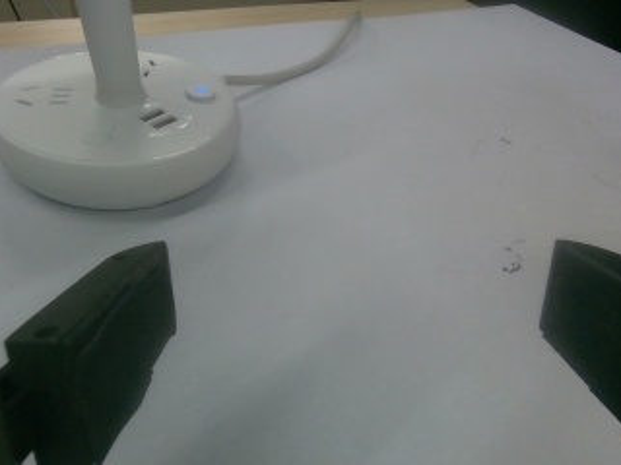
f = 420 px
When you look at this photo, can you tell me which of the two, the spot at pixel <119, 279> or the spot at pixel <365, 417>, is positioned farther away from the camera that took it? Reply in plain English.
The more distant is the spot at pixel <365, 417>.
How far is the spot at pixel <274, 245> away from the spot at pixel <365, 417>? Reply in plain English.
Roughly 8.7 centimetres in a straight line.
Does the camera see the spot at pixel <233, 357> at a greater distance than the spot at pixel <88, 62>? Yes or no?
No
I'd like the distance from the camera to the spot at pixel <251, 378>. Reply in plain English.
The camera is 15.3 centimetres from the spot at pixel <251, 378>.
